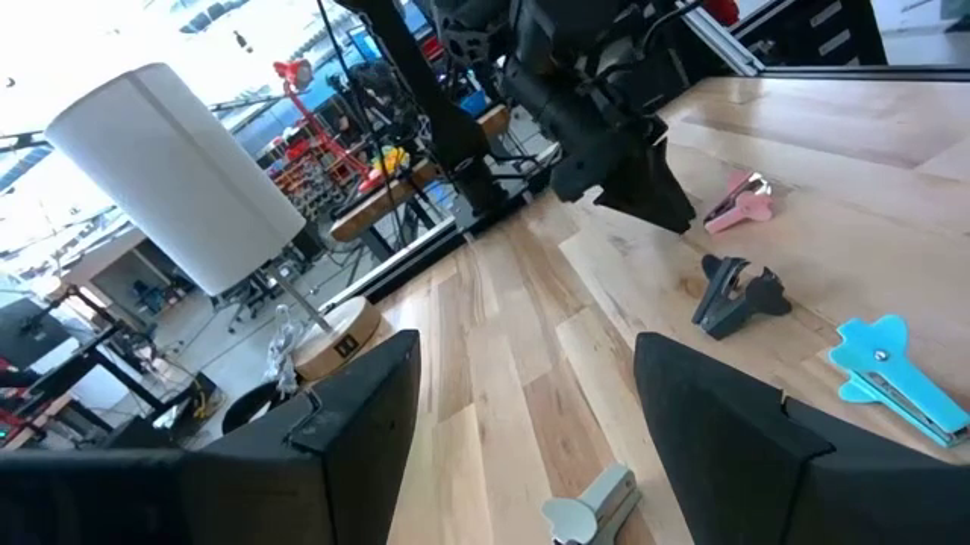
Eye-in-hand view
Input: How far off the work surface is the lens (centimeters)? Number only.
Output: 23.4
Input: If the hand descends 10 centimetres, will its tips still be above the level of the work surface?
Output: yes
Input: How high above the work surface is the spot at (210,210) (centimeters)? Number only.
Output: 24.9
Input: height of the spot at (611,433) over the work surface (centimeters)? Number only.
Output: 0.0
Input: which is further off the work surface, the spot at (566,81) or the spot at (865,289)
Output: spot at (566,81)
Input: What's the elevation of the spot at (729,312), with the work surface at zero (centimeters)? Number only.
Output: 1.6
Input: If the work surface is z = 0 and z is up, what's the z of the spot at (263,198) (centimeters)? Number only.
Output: 22.4
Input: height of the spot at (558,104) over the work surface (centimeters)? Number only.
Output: 15.0
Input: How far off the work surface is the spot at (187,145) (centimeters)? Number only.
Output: 31.8
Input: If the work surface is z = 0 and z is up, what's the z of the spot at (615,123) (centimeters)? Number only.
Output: 11.6
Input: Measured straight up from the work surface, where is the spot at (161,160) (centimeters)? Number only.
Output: 32.0
